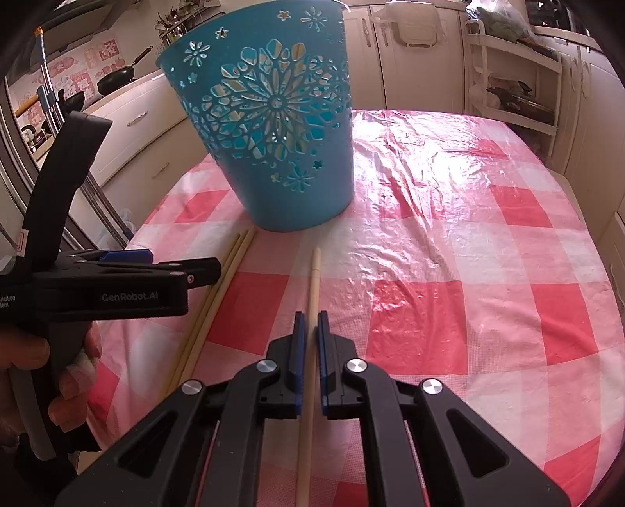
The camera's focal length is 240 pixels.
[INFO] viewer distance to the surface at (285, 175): 14.6 centimetres
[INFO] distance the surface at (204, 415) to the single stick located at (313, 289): 9.9 centimetres
